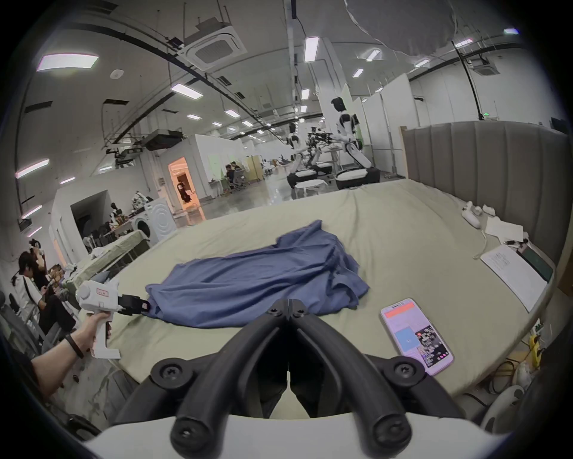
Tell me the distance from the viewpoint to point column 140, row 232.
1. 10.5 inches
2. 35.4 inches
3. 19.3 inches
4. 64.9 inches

4

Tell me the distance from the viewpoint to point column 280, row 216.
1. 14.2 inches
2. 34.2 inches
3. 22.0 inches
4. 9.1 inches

2

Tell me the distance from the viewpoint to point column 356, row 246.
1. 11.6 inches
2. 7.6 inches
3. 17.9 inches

3

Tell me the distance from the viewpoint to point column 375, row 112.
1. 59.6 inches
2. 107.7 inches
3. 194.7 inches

2

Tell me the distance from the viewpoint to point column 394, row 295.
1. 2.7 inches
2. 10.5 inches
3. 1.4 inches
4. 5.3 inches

2

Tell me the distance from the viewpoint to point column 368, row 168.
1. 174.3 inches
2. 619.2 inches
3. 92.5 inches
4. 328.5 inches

3

